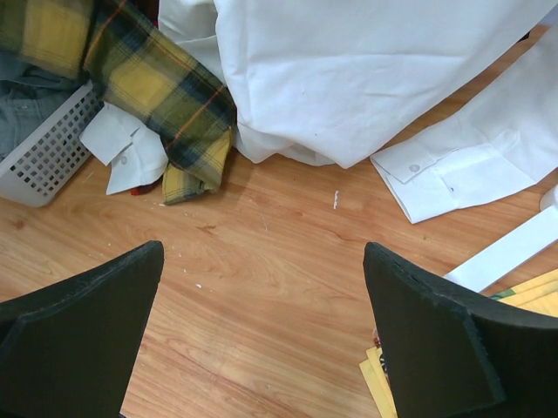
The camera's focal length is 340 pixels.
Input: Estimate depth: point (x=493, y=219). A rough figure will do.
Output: 372 millimeters
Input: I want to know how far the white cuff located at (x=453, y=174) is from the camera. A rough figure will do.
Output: 401 millimeters
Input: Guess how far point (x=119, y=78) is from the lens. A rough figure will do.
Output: 367 millimeters
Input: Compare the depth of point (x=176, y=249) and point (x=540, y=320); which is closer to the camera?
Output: point (x=540, y=320)
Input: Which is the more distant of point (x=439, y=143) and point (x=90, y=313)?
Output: point (x=439, y=143)
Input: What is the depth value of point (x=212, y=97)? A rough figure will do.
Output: 394 millimeters
